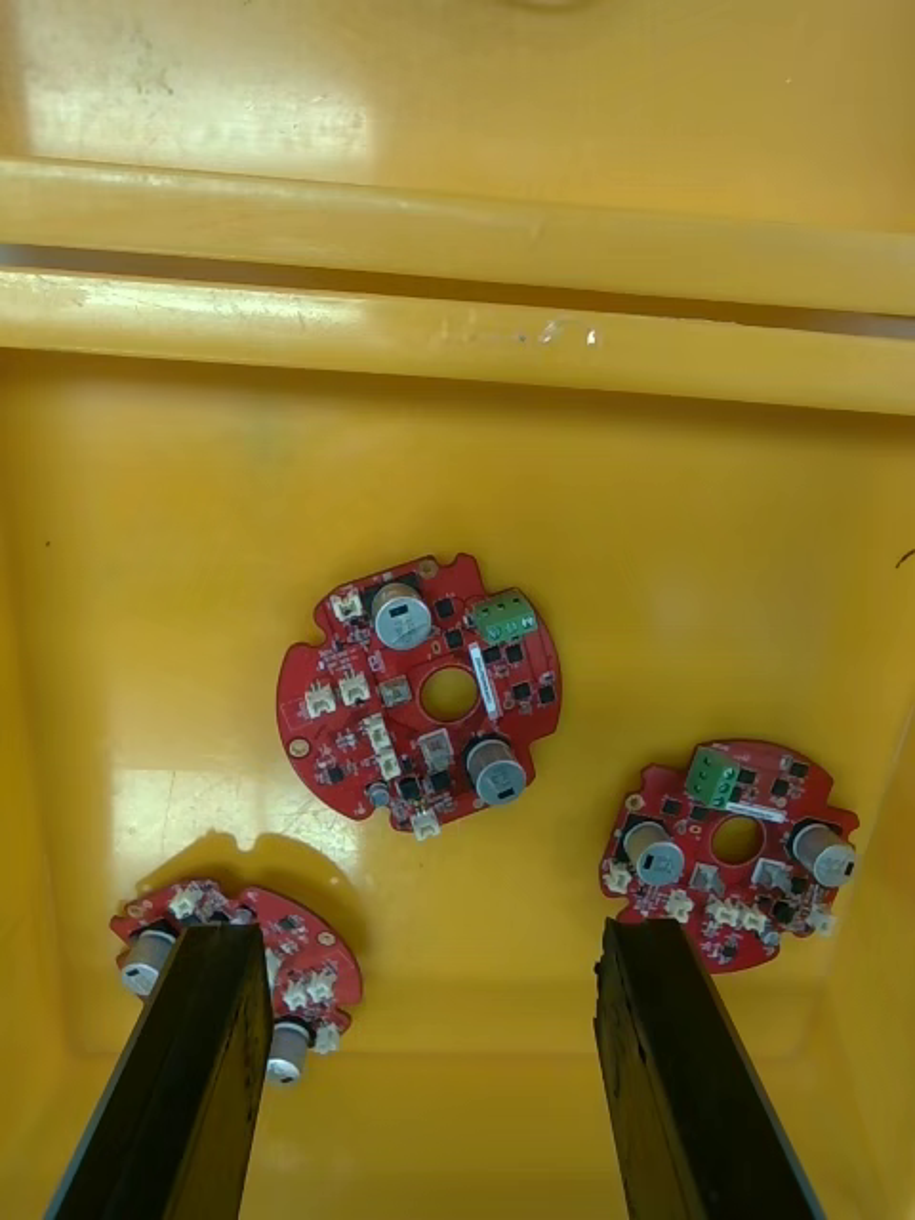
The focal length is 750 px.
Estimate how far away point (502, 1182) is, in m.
0.27
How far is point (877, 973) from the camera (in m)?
0.27
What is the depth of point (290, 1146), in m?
0.28
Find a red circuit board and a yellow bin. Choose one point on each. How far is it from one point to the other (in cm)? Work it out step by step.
Red circuit board: at (780, 793), depth ~ 26.3 cm
Yellow bin: at (658, 332), depth ~ 15.1 cm
Offset in the image plane ~ 14.5 cm
Depth offset = 26.3 - 15.1 = 11.2 cm
Distance = sqrt(offset in the image plane**2 + depth offset**2) = sqrt(14.5**2 + 11.2**2) = 18.3 cm
